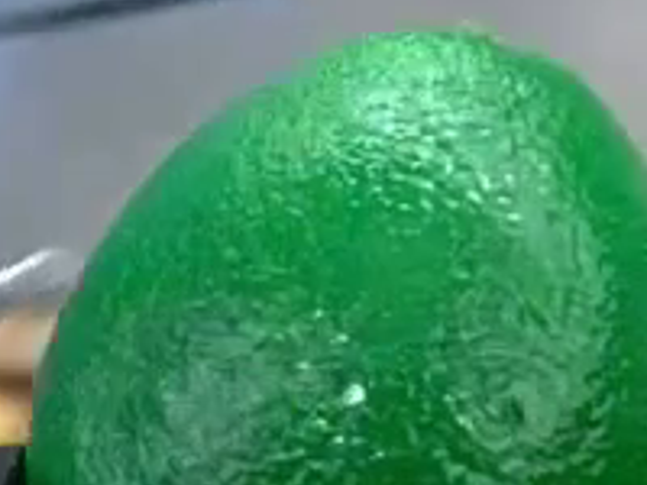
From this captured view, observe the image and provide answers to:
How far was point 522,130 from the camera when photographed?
94 millimetres

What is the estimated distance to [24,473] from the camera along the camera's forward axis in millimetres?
95

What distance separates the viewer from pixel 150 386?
0.088 metres

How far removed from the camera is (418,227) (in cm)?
8.8

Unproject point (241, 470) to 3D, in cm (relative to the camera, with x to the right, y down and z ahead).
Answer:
(-0.7, 1.8, 8.3)

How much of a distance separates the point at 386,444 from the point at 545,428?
0.042 feet

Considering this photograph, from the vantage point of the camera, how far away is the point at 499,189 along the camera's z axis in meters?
0.090

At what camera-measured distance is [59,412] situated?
9.4 cm

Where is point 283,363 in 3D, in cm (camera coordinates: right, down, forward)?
(-0.3, 1.0, 8.5)

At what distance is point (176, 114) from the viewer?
204.5 cm

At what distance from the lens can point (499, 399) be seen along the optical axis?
0.084m

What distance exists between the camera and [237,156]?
0.312 ft

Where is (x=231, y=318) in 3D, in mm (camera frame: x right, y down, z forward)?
(-8, 6, 87)
